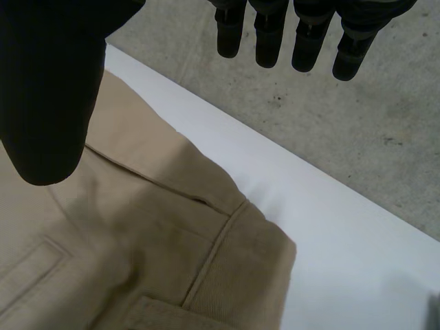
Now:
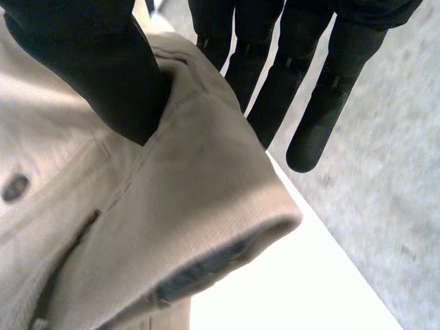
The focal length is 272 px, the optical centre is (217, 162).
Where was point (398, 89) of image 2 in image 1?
out of view
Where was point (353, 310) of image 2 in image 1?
[363, 228]
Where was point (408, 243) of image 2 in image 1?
[389, 130]
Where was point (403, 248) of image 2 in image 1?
[386, 138]
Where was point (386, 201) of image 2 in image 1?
[349, 94]
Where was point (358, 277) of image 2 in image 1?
[351, 192]
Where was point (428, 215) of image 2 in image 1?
[399, 89]
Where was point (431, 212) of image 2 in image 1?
[401, 83]
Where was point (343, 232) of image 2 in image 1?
[317, 151]
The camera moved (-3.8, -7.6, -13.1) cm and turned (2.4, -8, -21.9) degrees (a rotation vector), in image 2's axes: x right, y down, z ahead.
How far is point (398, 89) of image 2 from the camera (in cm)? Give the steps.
Match in image 1: out of view, so can't triangulate
Depth ≈ 54.0 cm
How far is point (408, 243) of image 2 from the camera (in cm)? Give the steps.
Match in image 1: (389, 130)
Lens distortion: small
Without the rotation = (389, 130) rotated by (-2.4, 8, 21.9) degrees = (444, 220)
Parallax in x = 444 − 408 = 36 px
Pixels from centre = 444 − 217 = 227 px
Depth = (focal length × move right − pixels from centre × move ahead) / parallax = (272 × (-3.8) − 227 × (-13.1)) / 36 = (-1033.6 − (-2973.7)) / 36 = 1940.1 / 36 = 53.9 cm
